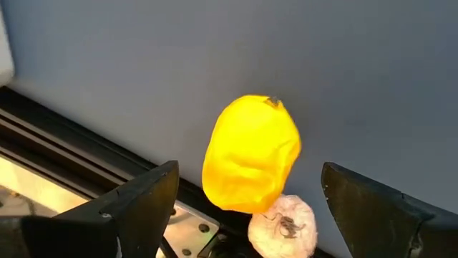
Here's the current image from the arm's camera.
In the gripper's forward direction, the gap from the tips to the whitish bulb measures 1.4 centimeters.
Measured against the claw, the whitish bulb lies right.
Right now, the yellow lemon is 1.0 centimeters from the gripper tips.
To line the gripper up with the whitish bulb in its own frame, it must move 4.7 centimeters down.
